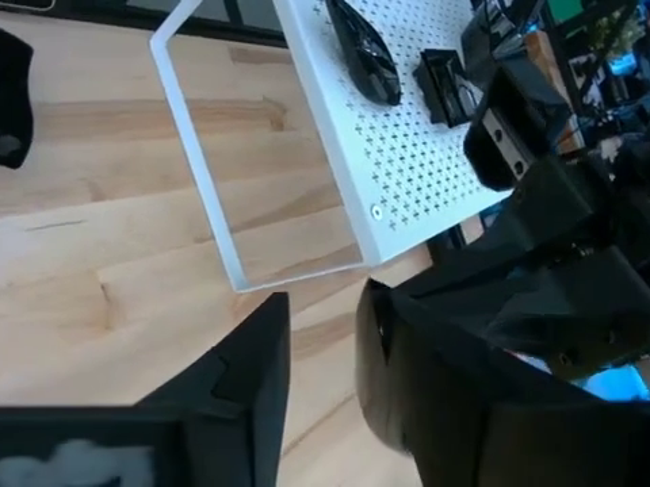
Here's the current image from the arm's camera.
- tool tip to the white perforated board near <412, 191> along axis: 20.1 centimetres
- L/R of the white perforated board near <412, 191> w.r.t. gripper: right
